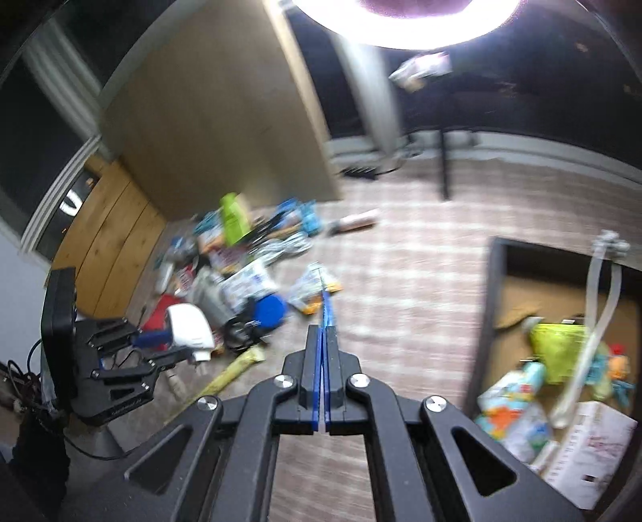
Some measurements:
From this vantage point, how far off is the spot at pixel <279, 315> (m)? The camera is 0.320 m from the spot at pixel <279, 315>.
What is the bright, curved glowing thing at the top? A ring light
So is the spot at pixel <344, 442> further from the camera than 0.5 m, would you say? Return a boolean. False
For this image, determine the depth of the dark box at <487, 321>. (in m) Maybe 0.194 m.
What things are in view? Gripper, pile of assorted items, dark-rimmed bin, ring light, wooden panels, windows, cables
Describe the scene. A black two-fingered gripper reaches over a checkered surface, with a thin blue item between its fingers. A messy pile of assorted items sits on the left, and a dark-rimmed bin holding more items is on the right. A bright ring light glows at the top, with dark windows behind.
From this vantage point, how far off is the spot at pixel <289, 310> (m)? About 0.326 m.
